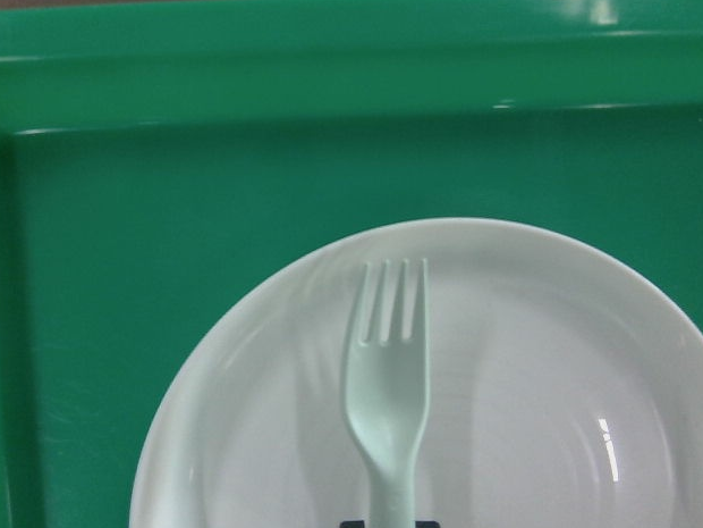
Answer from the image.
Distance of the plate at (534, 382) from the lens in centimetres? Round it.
17 centimeters
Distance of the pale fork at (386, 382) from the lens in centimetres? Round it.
16 centimeters
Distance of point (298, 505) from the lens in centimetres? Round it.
17 centimeters
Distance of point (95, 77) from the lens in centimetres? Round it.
14 centimeters
